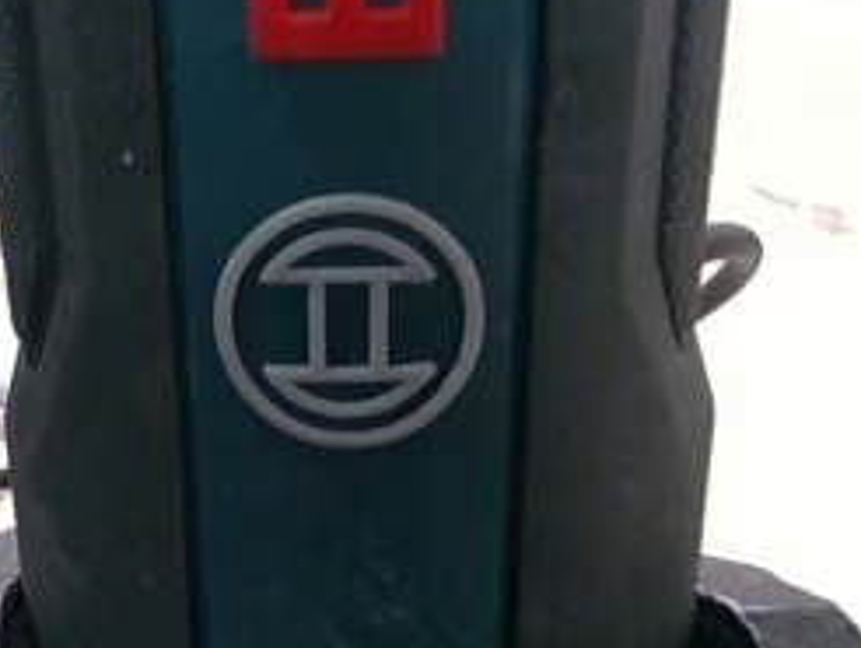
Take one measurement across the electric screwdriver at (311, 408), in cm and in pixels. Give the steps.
Real span ≈ 3.4 cm
Edges: (12, 408), (708, 408)
Apparent span = 708 − 12 = 696 px
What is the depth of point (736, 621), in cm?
7.4
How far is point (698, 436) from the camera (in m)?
0.067
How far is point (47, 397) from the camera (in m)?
0.066
